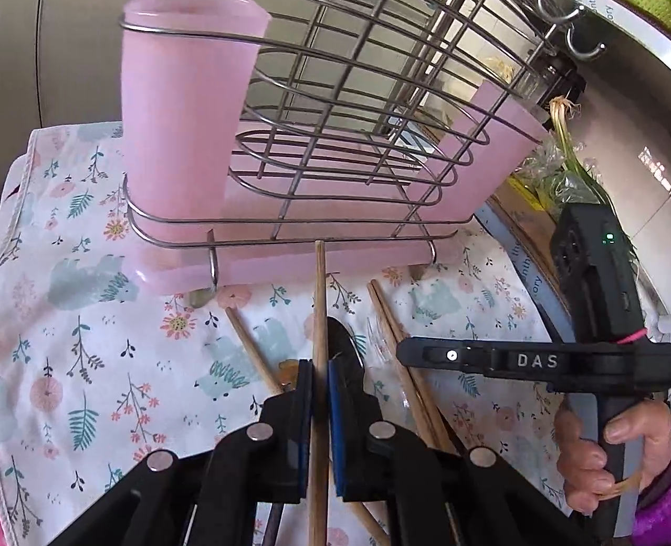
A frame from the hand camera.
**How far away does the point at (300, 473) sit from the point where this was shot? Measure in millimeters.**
The depth is 66 millimeters.

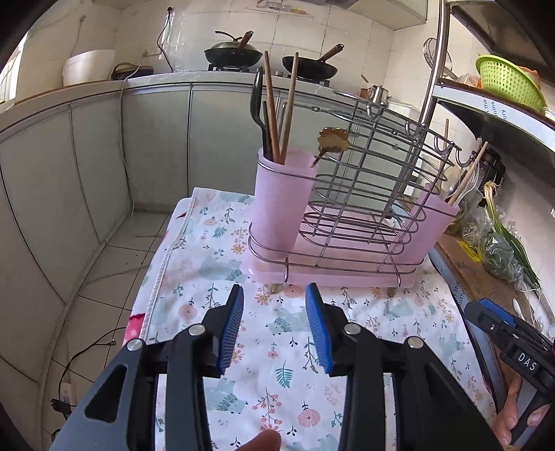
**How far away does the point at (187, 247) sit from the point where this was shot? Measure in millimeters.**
The depth is 290 millimeters.

